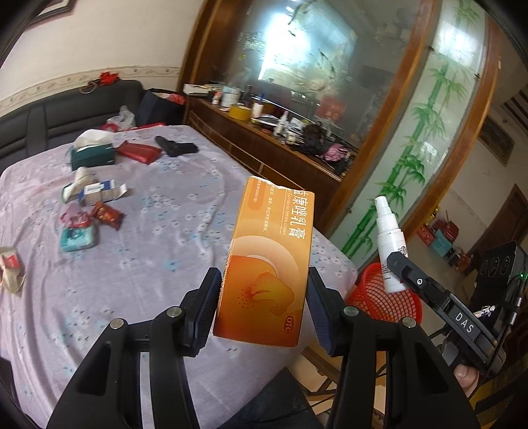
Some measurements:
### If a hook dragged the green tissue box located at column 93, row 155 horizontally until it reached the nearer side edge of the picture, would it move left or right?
Left

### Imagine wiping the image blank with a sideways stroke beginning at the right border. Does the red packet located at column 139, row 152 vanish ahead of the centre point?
No

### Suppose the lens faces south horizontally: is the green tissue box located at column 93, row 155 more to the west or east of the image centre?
East

